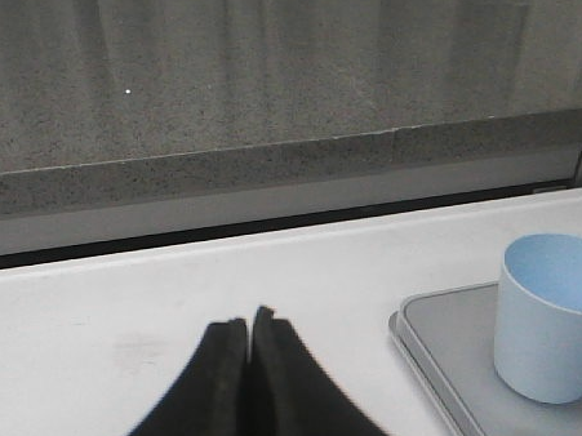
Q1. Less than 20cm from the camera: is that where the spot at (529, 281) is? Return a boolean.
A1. false

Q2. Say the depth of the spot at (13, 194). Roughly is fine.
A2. 51cm

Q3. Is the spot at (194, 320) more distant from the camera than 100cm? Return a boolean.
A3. false

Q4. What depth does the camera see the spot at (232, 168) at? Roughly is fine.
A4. 56cm

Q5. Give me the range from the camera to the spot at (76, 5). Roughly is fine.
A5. 95cm

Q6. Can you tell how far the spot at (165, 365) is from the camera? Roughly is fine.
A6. 46cm

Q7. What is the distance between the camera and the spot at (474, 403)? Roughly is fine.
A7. 40cm

